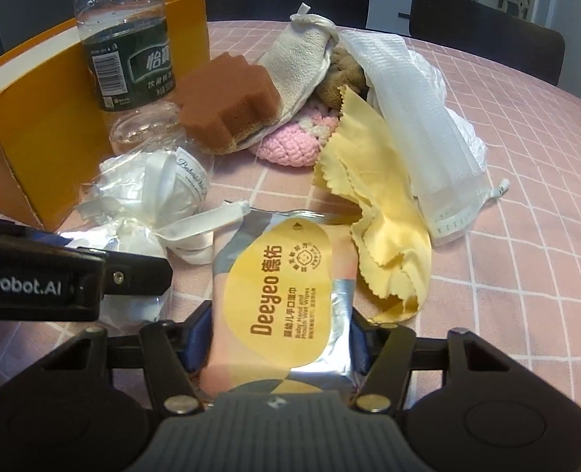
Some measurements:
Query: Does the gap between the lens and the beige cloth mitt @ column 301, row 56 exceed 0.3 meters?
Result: No
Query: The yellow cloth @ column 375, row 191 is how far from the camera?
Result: 18.9 centimeters
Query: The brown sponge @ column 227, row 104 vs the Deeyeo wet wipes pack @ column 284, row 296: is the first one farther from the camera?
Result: Yes
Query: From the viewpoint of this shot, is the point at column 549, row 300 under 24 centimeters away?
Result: Yes
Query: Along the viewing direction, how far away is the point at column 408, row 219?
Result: 18.4 centimeters
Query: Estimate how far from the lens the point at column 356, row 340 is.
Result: 10.2 centimeters
